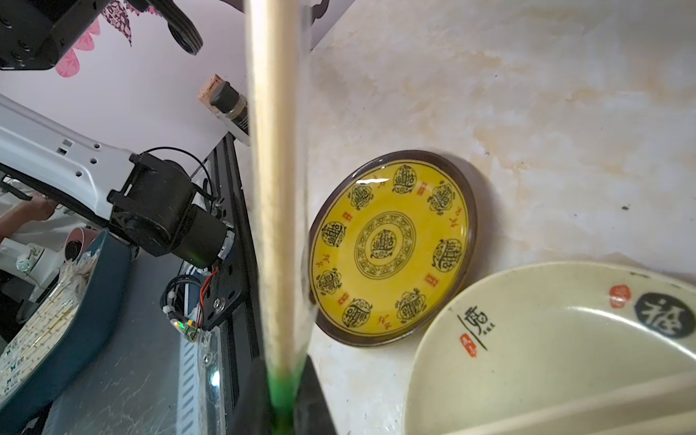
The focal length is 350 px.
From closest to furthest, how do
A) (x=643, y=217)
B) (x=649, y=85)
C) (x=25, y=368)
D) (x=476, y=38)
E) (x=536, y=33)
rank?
1. (x=643, y=217)
2. (x=649, y=85)
3. (x=536, y=33)
4. (x=476, y=38)
5. (x=25, y=368)

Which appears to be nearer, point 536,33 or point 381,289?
point 381,289

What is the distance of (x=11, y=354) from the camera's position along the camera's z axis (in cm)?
56.7

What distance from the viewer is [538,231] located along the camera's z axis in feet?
0.765

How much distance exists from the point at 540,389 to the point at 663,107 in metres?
0.158

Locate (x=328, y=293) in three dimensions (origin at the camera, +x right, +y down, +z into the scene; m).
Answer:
(-0.019, 0.056, 0.299)

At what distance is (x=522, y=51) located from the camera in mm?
305

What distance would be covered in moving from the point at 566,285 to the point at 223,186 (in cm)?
48.3

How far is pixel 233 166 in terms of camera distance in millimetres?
575

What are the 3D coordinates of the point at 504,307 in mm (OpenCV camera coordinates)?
(80, 43, 215)

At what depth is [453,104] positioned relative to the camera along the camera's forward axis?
32.5 centimetres

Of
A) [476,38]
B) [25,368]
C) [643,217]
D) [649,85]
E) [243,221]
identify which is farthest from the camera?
[25,368]

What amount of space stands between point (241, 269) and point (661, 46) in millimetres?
378

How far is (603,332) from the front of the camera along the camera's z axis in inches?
7.48

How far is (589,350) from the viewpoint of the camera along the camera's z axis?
0.627ft

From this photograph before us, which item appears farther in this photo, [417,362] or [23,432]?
[23,432]

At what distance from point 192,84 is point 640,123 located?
0.628 meters

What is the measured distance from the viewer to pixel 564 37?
286 mm

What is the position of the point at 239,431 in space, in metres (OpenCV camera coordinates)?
(-0.022, 0.039, 0.071)

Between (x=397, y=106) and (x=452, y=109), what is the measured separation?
0.226 feet

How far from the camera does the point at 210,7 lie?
1.832 ft

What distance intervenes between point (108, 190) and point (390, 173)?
28.0cm

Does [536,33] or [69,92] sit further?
[69,92]
